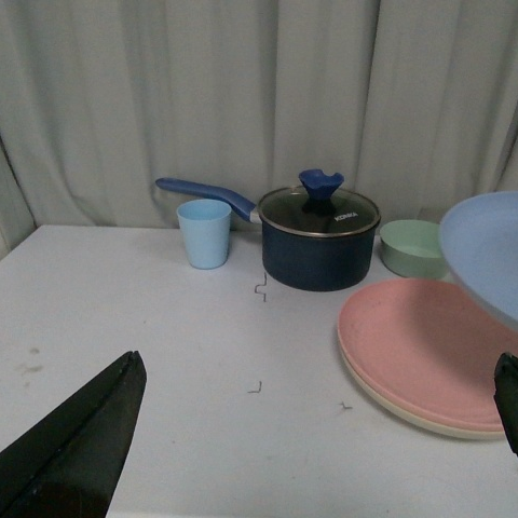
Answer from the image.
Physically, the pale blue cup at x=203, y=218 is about 10.2 centimeters in length.
